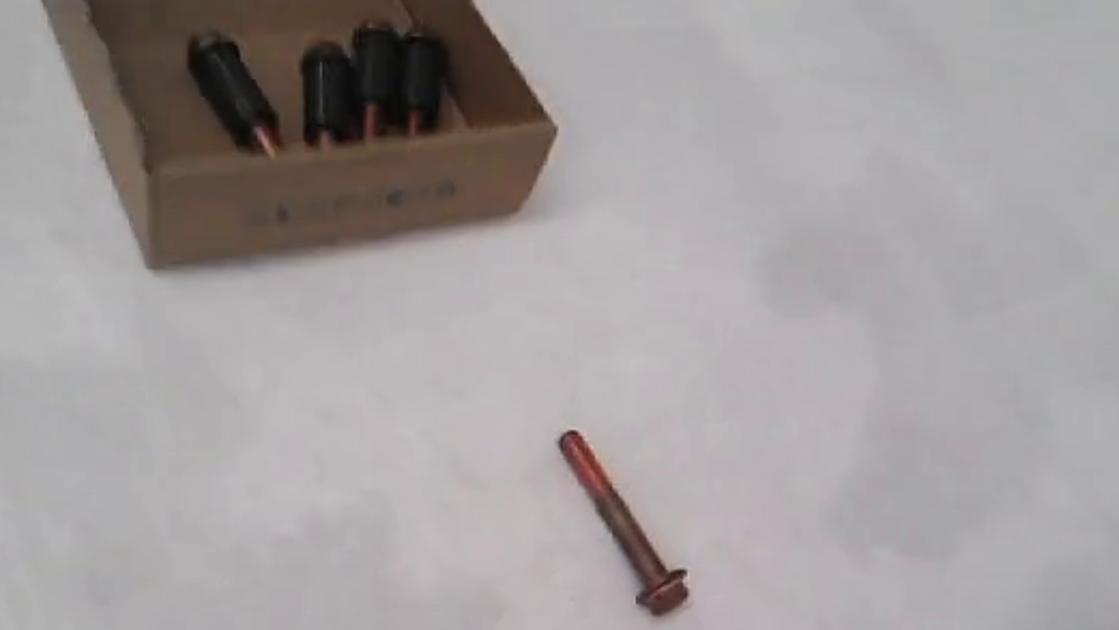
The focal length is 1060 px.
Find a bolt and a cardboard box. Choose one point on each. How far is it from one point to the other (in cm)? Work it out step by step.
Bolt: pixel (664, 594), depth ~ 35.3 cm
Cardboard box: pixel (202, 198), depth ~ 34.1 cm
Gap across the image ~ 19.7 cm
Depth gap = 35.3 - 34.1 = 1.2 cm
Straight-line distance = sqrt(gap across the image**2 + depth gap**2) = sqrt(19.7**2 + 1.2**2) = 19.7 cm
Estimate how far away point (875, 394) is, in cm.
44.4
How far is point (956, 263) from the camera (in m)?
0.497
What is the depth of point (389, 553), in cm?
34.0
